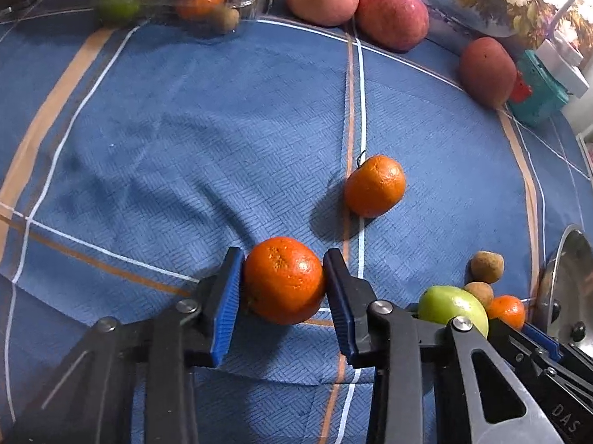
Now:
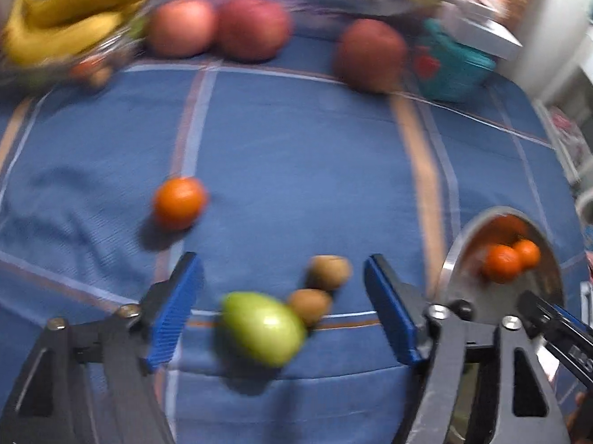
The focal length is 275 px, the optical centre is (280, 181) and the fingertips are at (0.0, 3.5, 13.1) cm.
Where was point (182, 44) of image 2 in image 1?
[327, 10]
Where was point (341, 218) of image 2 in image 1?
[486, 217]
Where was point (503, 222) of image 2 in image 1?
[575, 239]
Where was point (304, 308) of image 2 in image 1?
[484, 300]
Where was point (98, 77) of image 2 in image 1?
[228, 18]
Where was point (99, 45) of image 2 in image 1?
out of view
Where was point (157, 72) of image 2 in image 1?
[299, 33]
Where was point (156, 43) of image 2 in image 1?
[297, 1]
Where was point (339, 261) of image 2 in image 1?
[499, 257]
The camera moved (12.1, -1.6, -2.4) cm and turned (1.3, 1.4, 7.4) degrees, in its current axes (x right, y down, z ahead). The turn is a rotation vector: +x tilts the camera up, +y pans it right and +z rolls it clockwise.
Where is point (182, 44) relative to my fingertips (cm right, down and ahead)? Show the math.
Match in image 1: (327, 10)
Lens distortion: too large to triangulate
Depth ≈ 24.6 cm
Right of the camera ≈ -10.2 cm
Down from the camera ≈ -14.3 cm
Offset = (right, down, depth) - fingertips = (-10.2, -14.3, 24.6) - (0.0, 3.5, 13.1) = (-10.2, -17.8, 11.5) cm
Between the fingers? no
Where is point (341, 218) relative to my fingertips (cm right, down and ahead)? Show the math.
Match in image 1: (486, 217)
Lens distortion: too large to triangulate
Depth ≈ 20.4 cm
Right of the camera = (x - centre x) × depth / focal length = (341 - 280) × 20.4 / 275 = 4.5 cm
Down from the camera = (y - centre y) × depth / focal length = (218 - 181) × 20.4 / 275 = 2.7 cm
Offset = (right, down, depth) - fingertips = (4.5, 2.7, 20.4) - (0.0, 3.5, 13.1) = (4.5, -0.8, 7.3) cm
Between the fingers? no
